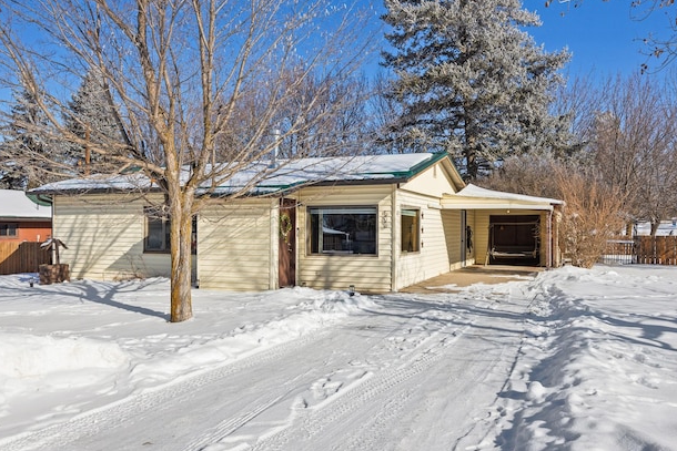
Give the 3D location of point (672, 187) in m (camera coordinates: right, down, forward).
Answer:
(15.05, -1.70, 23.67)

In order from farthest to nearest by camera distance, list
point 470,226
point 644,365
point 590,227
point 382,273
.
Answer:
point 470,226 > point 590,227 > point 382,273 > point 644,365

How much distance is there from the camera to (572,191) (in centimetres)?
1728

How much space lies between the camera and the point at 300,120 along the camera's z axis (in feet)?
27.2

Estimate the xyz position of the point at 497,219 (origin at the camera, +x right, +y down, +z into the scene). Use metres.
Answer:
(6.25, -0.22, 20.60)

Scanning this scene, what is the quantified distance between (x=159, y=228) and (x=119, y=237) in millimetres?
1239

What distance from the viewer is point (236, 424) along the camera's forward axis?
409 cm

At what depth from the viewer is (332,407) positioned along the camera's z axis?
449 cm

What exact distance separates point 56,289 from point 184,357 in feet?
26.9

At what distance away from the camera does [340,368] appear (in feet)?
18.7

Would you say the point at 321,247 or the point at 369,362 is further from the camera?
the point at 321,247

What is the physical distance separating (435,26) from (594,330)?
794 inches

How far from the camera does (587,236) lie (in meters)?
16.1

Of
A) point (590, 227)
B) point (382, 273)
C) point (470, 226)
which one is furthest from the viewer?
point (470, 226)

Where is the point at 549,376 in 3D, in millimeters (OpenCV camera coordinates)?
(2063, 1473, 5108)

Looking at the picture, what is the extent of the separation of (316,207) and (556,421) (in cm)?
915

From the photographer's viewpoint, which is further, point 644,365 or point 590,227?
point 590,227

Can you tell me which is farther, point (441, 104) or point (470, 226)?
point (441, 104)

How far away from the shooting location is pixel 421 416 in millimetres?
4277

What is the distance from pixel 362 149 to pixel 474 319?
413cm

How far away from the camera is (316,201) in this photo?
12.4 meters

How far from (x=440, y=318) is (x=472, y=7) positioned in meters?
19.6

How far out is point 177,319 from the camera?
809 cm
